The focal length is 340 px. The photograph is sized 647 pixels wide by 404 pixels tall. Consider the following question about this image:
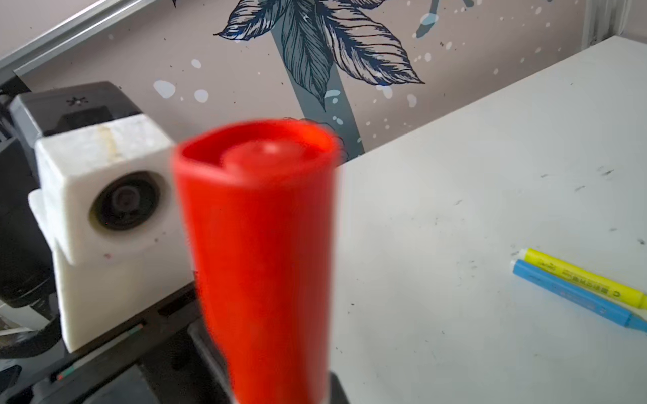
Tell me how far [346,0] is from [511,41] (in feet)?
1.047

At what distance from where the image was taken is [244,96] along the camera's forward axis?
58.6 cm

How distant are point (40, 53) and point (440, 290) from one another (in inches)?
24.55

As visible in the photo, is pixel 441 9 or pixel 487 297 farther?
pixel 441 9

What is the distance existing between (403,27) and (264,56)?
0.783ft

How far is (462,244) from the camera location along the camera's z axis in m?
0.440

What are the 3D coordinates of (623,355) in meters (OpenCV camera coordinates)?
(0.253, 0.122, 0.319)

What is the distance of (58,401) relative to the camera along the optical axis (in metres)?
0.098

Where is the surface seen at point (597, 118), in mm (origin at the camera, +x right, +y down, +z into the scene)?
(372, -108, 504)

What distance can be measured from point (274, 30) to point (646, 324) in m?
0.550

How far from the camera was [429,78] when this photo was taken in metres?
0.650

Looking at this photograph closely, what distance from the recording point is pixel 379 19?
0.570 metres

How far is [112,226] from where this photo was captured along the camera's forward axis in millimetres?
85

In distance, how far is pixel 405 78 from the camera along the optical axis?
2.097 ft

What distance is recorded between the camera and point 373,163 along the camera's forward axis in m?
0.603

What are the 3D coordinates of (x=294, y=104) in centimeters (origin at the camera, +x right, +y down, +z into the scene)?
(-5.6, -16.9, 61.8)

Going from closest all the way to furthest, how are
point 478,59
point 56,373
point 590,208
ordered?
point 56,373
point 590,208
point 478,59

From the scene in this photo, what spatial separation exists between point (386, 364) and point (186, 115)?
0.480 metres

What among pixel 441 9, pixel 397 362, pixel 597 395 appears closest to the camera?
pixel 597 395

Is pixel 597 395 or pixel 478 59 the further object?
pixel 478 59

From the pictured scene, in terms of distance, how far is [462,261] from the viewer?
1.392 feet

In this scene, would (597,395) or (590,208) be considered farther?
(590,208)

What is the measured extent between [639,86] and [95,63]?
2.621 ft
